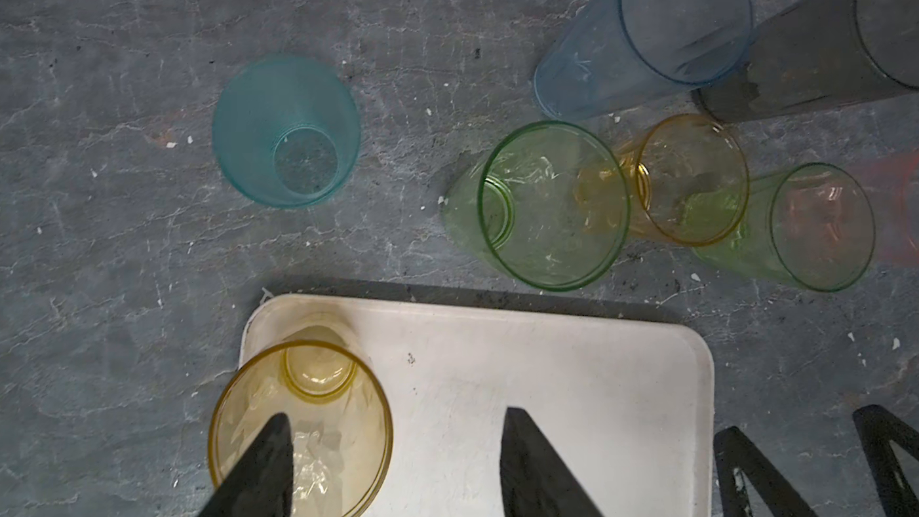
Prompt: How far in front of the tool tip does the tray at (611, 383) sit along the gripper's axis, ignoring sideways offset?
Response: about 7.7 in

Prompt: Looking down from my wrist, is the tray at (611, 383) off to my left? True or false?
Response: false

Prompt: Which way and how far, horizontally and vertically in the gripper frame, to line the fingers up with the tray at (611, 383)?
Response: right by 7.0 in; down by 8.2 in

